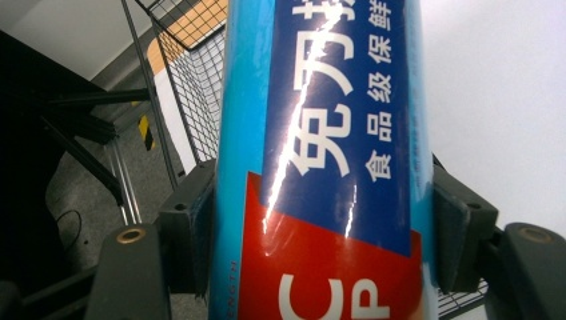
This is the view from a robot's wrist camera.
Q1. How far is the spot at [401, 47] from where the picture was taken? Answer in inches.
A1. 2.7 in.

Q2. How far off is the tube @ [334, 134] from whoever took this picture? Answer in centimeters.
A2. 6.2 cm.

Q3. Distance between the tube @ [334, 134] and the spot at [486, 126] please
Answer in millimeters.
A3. 229 mm.

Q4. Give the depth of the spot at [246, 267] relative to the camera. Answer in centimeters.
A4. 6.4 cm.

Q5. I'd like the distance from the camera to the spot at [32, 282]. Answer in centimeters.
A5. 112.6 cm.

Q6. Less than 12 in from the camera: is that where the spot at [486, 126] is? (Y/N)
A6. Y.

